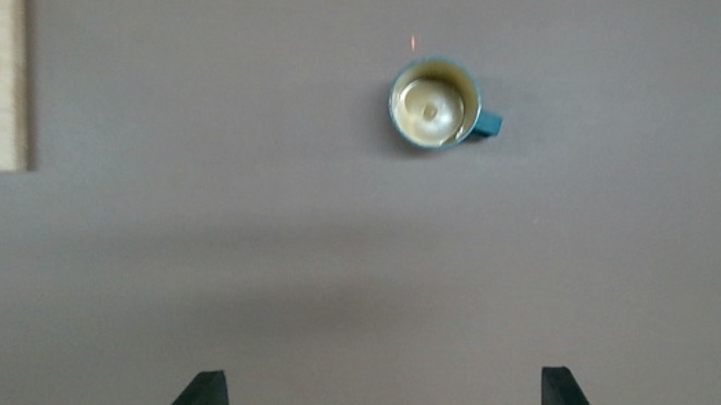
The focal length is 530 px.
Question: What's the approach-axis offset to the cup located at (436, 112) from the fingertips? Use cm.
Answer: 40.9 centimetres

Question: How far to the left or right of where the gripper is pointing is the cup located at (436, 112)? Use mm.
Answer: Right: 32 millimetres

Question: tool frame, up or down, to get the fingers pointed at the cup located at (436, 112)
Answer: Up

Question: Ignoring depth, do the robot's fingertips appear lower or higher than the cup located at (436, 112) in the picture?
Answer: Lower

